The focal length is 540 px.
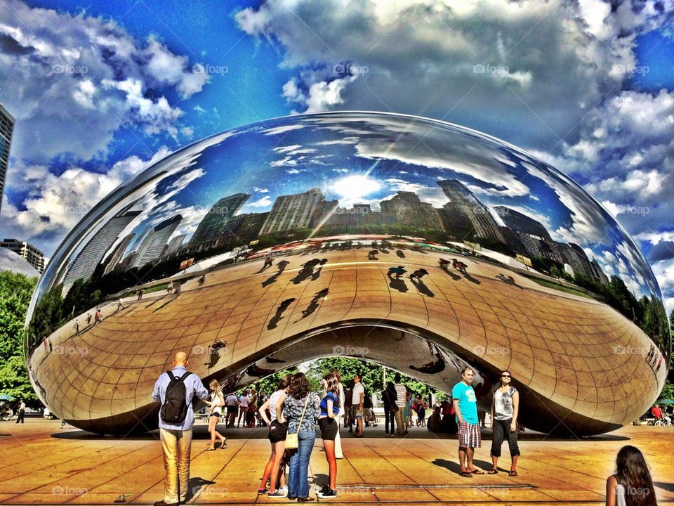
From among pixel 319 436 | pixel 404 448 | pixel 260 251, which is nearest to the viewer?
pixel 260 251

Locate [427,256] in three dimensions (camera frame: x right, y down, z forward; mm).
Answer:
(1037, 36, 6168)

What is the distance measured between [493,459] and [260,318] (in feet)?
11.4

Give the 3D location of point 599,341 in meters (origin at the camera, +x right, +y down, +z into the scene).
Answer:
(3.29, 1.10, 6.72)

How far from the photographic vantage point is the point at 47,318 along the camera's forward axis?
7082 mm

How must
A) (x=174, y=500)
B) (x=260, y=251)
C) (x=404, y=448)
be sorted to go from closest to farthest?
(x=174, y=500) → (x=260, y=251) → (x=404, y=448)

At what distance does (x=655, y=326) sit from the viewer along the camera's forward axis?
7.56 m

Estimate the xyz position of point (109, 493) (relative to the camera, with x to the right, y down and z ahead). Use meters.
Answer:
(-2.25, 2.39, 5.33)

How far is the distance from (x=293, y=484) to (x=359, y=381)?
7.34 metres

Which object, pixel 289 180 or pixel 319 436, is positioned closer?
pixel 289 180

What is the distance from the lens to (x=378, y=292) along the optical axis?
20.6ft

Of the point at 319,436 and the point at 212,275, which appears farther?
the point at 319,436

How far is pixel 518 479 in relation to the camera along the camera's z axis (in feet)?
20.5

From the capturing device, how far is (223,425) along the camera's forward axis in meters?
22.1

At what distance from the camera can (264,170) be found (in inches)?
249

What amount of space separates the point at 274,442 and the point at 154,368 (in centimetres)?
177

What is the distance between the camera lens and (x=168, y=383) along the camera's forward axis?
5328mm

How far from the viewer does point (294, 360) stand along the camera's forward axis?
881 cm

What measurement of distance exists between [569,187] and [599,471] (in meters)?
3.68

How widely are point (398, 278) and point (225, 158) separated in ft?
8.46

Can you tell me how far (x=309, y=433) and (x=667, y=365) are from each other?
582 cm

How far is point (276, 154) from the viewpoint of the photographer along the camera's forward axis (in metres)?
6.47

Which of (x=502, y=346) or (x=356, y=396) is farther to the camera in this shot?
(x=356, y=396)
